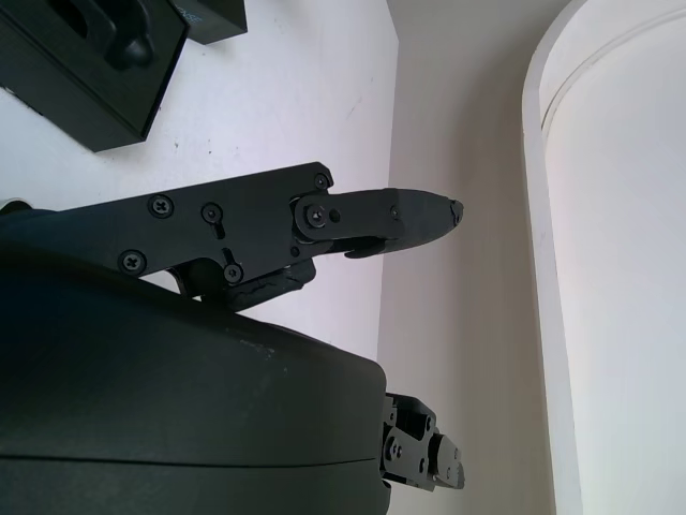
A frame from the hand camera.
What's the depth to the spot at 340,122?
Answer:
590 millimetres
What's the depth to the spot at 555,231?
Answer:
829 millimetres
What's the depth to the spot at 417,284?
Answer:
818 millimetres
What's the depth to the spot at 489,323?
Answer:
762 millimetres
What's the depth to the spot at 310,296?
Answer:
500 millimetres
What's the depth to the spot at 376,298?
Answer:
787 millimetres
